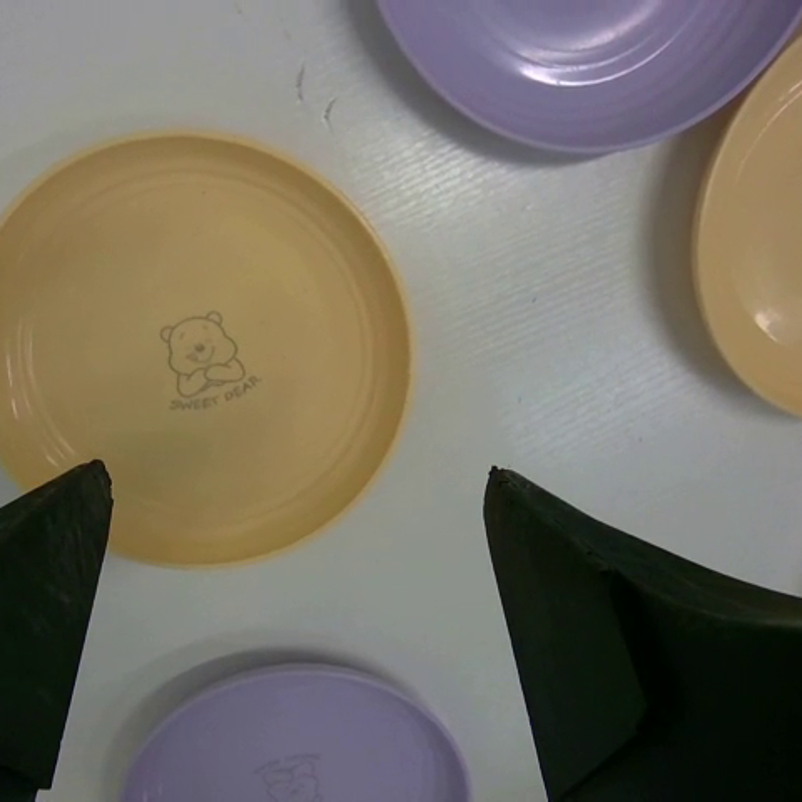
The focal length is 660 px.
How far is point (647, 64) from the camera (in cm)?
28.6
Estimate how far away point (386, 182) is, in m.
0.297
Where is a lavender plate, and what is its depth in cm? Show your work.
Position in the image: (286, 734)
Edges: (154, 733), (445, 733)
Span in pixels = 445 - 154 = 291 px
Physical span ~ 16.1 cm
Depth = focal length * physical span / span in pixels = 660 * 16.1 / 291 = 36.5 cm
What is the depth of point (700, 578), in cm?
8.4
